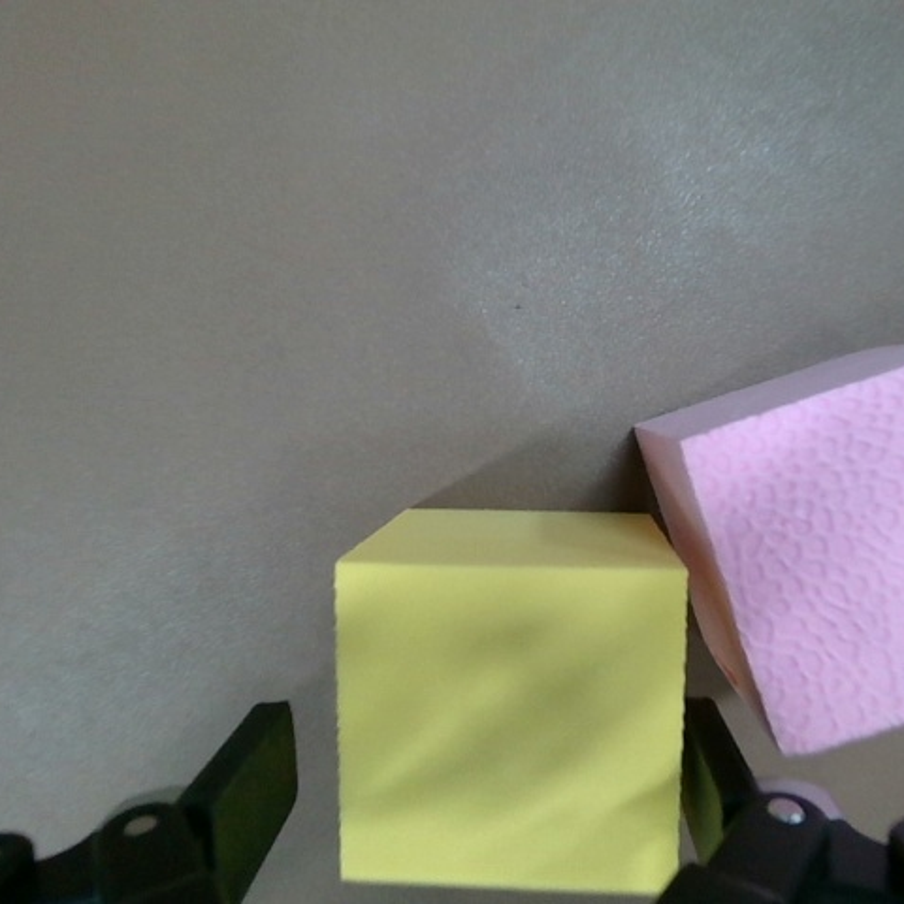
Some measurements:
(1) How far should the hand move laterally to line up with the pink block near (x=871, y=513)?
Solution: Right by 6.8 cm.
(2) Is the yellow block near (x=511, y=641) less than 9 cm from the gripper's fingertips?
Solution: Yes.
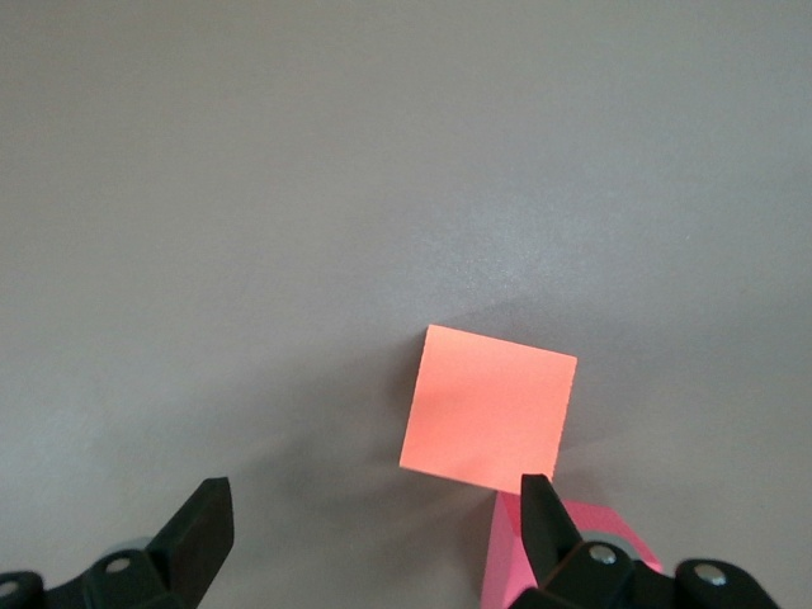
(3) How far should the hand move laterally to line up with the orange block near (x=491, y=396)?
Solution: Right by 4.5 cm.
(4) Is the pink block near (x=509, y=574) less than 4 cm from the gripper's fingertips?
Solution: No.
